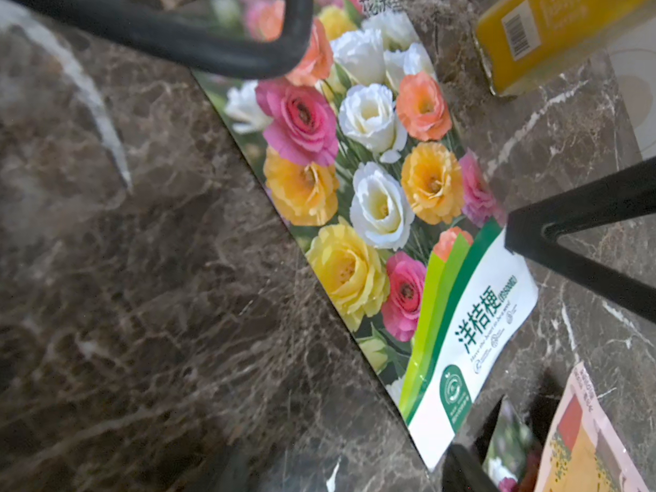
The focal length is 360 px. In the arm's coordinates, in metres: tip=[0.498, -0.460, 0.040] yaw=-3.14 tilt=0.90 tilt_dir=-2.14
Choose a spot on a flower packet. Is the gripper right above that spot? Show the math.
Flower packet: at (344, 133)
Going straight down, the gripper lands at: (302, 449)
Offset right in the picture ≈ 0.013 m
Offset up in the picture ≈ 0.106 m
Picture right, in the arm's axes = (cos(yaw), sin(yaw)) = (cos(-3.14), sin(-3.14)) = (-1.000, -0.002)
Picture up, in the arm's axes = (-sin(yaw), cos(yaw)) = (0.002, -1.000)
Move = offset right · picture right + offset up · picture up = 0.013 · (-1.000, -0.002) + 0.106 · (0.002, -1.000) = (-0.013, -0.106) m
Goal = tip + move = (0.498, -0.460) + (-0.013, -0.106) = (0.485, -0.566) m
Length of the move = √((-0.013)² + (-0.106)²) = 0.107 m
Lined up (within 0.02 m)? 0.107 ≥ 0.02, so no
